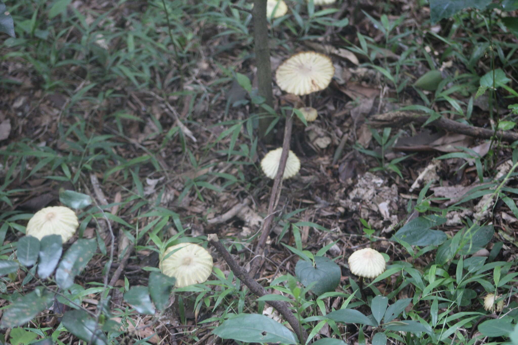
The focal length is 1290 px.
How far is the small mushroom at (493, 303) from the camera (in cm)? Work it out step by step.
Edges: (483, 302), (504, 302)
Real span ≈ 2.6 cm
Apparent span = 504 - 483 = 21 px
Distance from the camera = focal length * real span / apparent span = 1290 * 2.6 / 21 = 159.7 cm
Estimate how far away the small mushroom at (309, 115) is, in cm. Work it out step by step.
Edges: (298, 110), (317, 110)
Real span ≈ 2.7 cm
Apparent span = 317 - 298 = 19 px
Distance from the camera = focal length * real span / apparent span = 1290 * 2.7 / 19 = 183.3 cm
